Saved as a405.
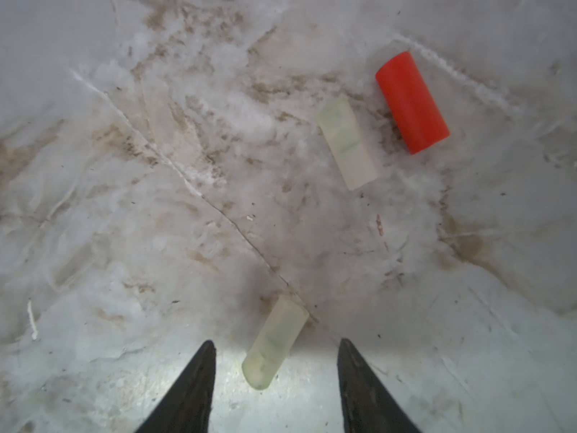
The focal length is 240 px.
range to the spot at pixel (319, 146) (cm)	12
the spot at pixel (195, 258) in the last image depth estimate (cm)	12
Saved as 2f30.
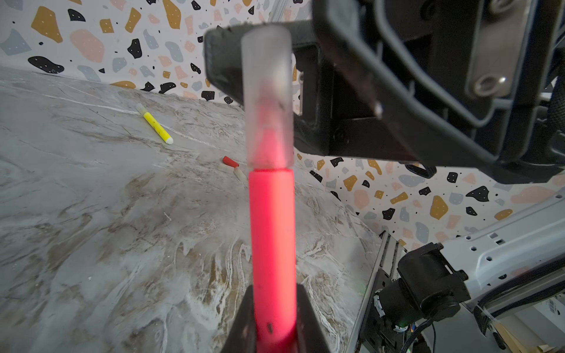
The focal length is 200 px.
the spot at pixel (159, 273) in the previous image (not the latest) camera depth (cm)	12
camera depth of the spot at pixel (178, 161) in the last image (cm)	40
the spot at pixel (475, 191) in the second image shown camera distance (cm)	53
